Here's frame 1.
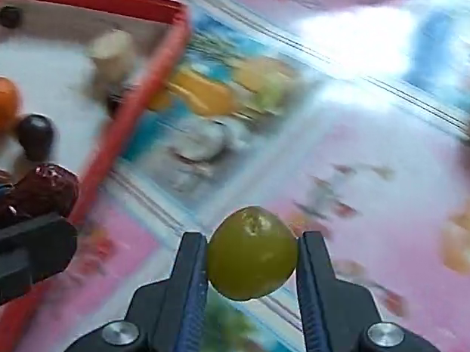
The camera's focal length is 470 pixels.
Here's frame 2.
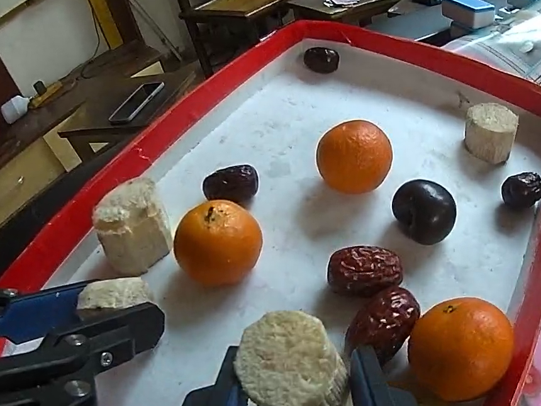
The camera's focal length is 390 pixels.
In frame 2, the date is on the right.
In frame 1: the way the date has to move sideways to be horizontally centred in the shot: right.
